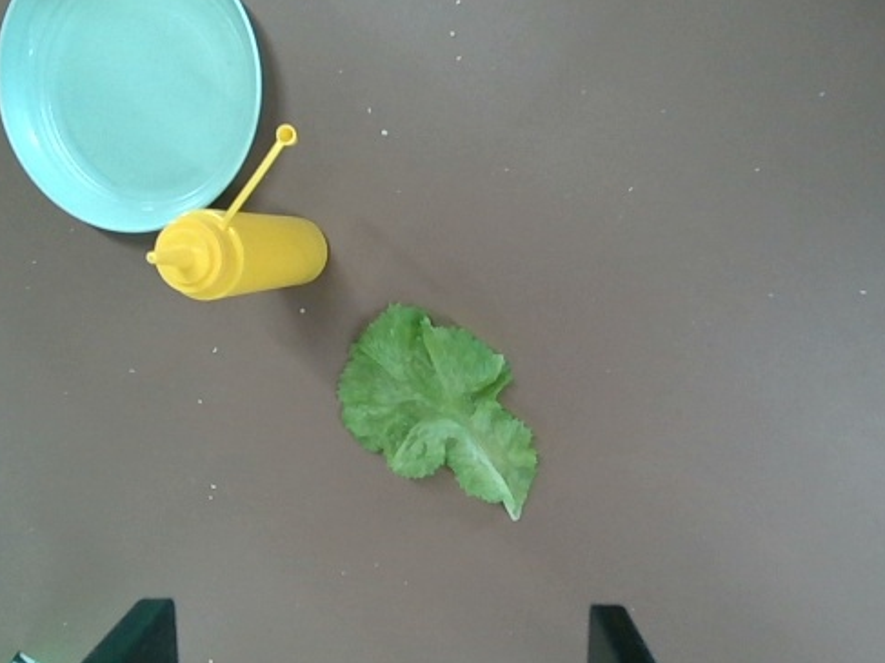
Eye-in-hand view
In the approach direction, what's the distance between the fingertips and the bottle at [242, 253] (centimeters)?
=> 21
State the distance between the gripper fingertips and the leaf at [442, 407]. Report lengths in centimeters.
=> 33
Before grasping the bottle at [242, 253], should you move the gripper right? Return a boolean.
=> False
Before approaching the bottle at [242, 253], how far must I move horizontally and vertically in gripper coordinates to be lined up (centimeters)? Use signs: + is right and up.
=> -9, 9
